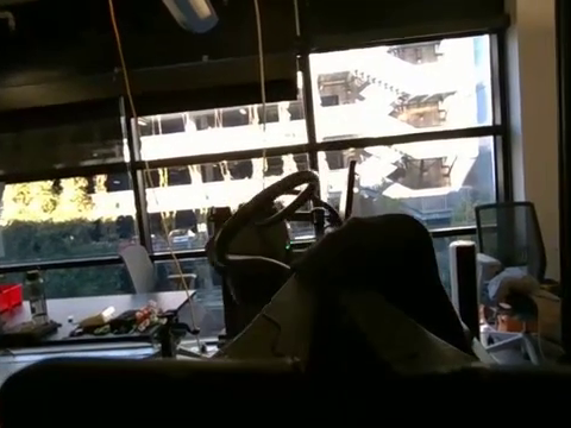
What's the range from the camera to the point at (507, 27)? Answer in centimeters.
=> 326.1 cm
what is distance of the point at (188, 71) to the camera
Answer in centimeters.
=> 332.2 cm
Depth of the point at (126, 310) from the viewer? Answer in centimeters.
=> 223.7 cm
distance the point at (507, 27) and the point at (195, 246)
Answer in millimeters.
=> 3253 mm
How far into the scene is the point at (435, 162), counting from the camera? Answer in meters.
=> 3.450 m
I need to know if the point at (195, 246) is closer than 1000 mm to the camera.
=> No
